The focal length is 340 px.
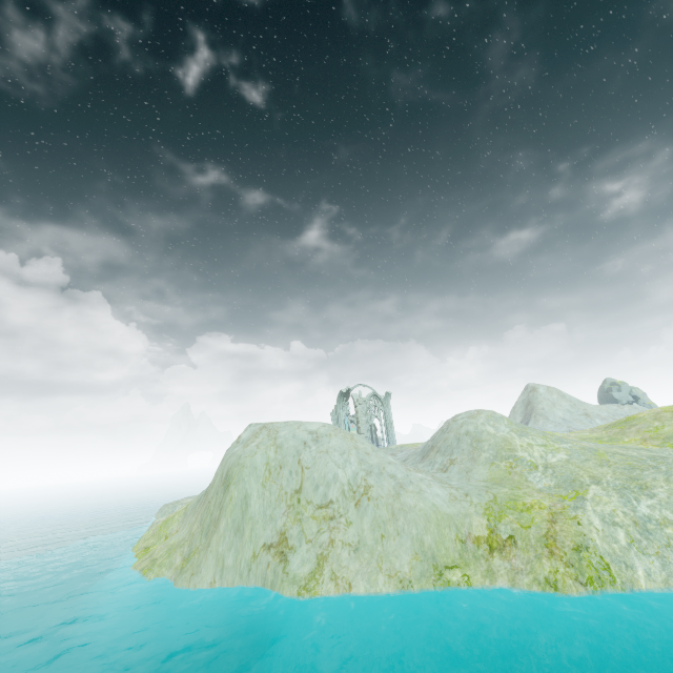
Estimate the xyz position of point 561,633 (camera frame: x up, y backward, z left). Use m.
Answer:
(-10.92, -12.37, -8.25)

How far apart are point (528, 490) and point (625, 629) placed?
673 cm

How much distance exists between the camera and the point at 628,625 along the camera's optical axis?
12.3 m

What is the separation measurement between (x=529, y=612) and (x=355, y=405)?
118 ft

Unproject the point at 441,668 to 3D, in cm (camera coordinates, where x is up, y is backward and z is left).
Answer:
(-1189, -1206, -375)

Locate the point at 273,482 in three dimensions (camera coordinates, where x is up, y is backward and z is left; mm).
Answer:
(-9015, -20828, 3873)

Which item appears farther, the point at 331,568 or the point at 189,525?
the point at 189,525

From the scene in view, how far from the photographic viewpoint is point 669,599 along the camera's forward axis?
41.5ft

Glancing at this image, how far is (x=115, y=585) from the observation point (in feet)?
70.8

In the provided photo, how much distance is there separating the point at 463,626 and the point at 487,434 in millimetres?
12850

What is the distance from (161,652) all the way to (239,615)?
3.64 meters

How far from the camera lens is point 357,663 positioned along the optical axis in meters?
12.7

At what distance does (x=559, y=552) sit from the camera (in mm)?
14562

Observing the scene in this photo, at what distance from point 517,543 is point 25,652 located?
26.2 metres

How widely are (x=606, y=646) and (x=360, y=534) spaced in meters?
10.2

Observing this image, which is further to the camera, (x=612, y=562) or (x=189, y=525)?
(x=189, y=525)

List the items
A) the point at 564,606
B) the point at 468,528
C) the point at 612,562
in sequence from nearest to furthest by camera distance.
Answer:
the point at 564,606
the point at 612,562
the point at 468,528

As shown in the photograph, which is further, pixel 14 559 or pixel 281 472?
pixel 14 559

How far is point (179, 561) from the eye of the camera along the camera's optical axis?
68.6 feet

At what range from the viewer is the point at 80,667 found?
1584 cm

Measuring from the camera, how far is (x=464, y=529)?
16844mm

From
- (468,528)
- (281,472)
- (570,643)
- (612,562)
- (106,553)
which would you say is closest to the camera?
(570,643)

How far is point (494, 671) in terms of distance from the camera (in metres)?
11.9
